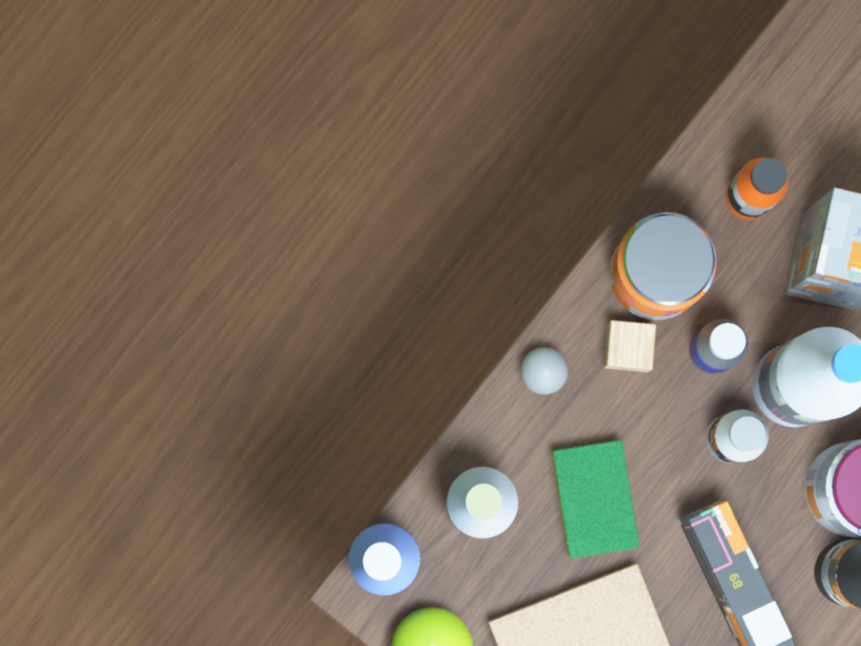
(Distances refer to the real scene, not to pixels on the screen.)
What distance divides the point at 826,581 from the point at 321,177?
3.246ft

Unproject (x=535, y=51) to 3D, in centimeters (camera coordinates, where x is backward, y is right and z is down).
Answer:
(-284.1, 12.7, -32.9)

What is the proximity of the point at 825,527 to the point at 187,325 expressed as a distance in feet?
3.17

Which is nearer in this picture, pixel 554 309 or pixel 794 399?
pixel 794 399

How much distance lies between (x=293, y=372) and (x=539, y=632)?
31.48 inches

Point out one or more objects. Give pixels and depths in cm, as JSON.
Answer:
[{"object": "bottle", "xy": [384, 558], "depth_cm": 189.4}]

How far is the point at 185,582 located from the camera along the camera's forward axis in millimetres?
2787

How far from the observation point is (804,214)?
212.3 centimetres

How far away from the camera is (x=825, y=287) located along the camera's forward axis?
2035 millimetres

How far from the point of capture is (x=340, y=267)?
9.249 feet

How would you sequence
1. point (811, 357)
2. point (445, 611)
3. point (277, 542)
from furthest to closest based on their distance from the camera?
1. point (277, 542)
2. point (445, 611)
3. point (811, 357)

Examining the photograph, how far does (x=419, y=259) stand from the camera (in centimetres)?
282.0

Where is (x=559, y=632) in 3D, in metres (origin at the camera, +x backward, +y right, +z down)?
(-2.084, 0.115, 0.275)

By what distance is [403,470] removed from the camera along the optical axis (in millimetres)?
2799

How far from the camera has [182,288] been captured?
281.7 cm

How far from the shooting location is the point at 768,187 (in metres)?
2.02

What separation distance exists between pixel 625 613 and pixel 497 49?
0.96 meters

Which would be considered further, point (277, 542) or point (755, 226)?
point (277, 542)
